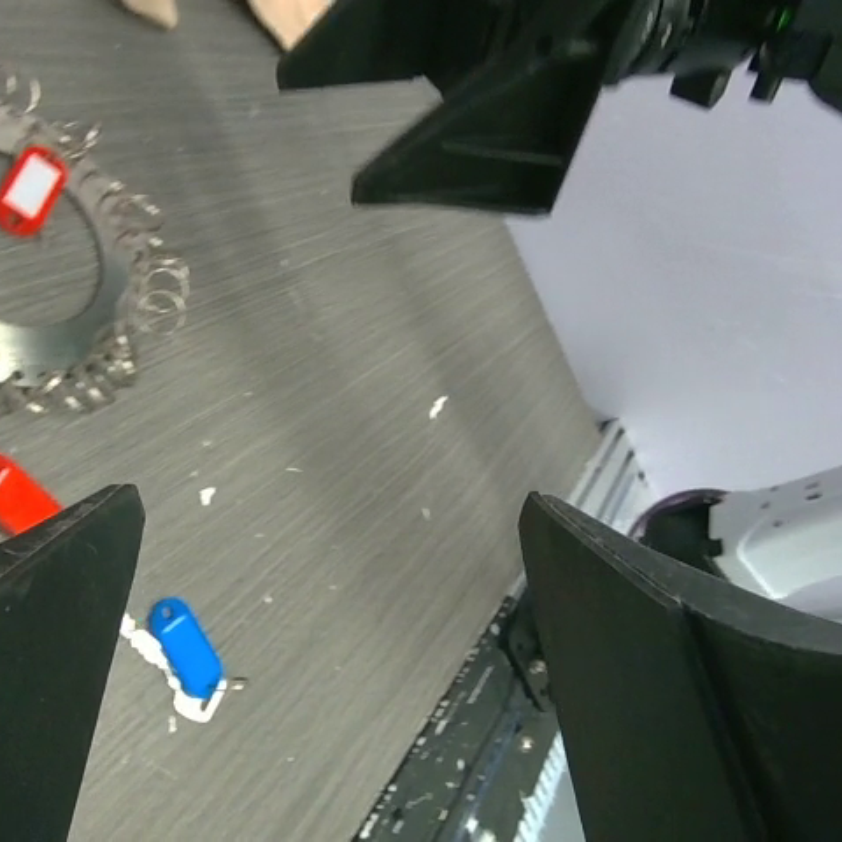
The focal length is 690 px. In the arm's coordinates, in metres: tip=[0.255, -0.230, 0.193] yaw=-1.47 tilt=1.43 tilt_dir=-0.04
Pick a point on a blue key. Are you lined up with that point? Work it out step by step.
Blue key: at (188, 649)
Spot straight below the gripper: (4, 618)
Error right in the image ≈ 0.081 m
Error up in the image ≈ -0.001 m
Image right, in the arm's axes = (cos(yaw), sin(yaw)) = (cos(-1.47), sin(-1.47)) = (0.101, -0.995)
Image up, in the arm's axes = (-sin(yaw), cos(yaw)) = (0.995, 0.101)
Move = error right × image right + error up × image up = 0.081 × (0.101, -0.995) + (-0.001) × (0.995, 0.101) = (0.007, -0.081) m
Target = tip + move = (0.255, -0.230) + (0.007, -0.081) = (0.262, -0.311) m
Length of the move = √(0.007² + (-0.081)²) = 0.081 m
Lined up (within 0.02 m)? 0.081 ≥ 0.02, so no
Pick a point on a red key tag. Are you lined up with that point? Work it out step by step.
Red key tag: at (28, 193)
Spot straight below the gripper: (4, 618)
Error right in the image ≈ -0.037 m, ignoring height (the point only appears right of the landing spot because of the viewpoint)
Error up in the image ≈ 0.183 m
Image right, in the arm's axes = (cos(yaw), sin(yaw)) = (cos(-1.47), sin(-1.47)) = (0.101, -0.995)
Image up, in the arm's axes = (-sin(yaw), cos(yaw)) = (0.995, 0.101)
Move = error right × image right + error up × image up = -0.037 × (0.101, -0.995) + 0.183 × (0.995, 0.101) = (0.178, 0.055) m
Target = tip + move = (0.255, -0.230) + (0.178, 0.055) = (0.433, -0.175) m
Length of the move = √(0.178² + 0.055²) = 0.186 m
Lined up (within 0.02 m)? 0.186 ≥ 0.02, so no
